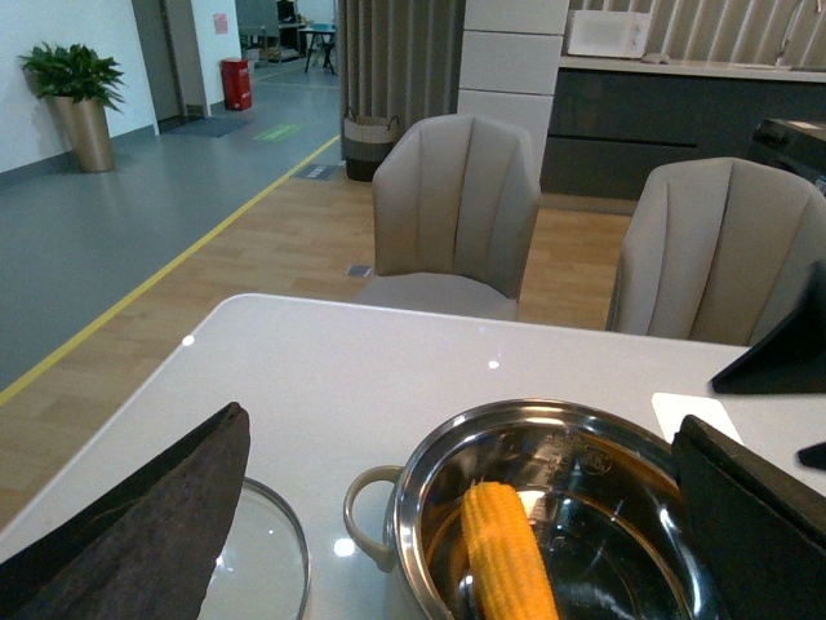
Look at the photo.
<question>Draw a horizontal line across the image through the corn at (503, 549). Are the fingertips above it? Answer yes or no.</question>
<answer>Yes.</answer>
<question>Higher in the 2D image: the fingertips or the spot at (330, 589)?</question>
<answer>The fingertips.</answer>
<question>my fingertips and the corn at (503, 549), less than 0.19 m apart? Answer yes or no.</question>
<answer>No.</answer>
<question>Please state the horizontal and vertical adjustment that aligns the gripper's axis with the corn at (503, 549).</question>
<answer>0.052 m right / 0.233 m down.</answer>
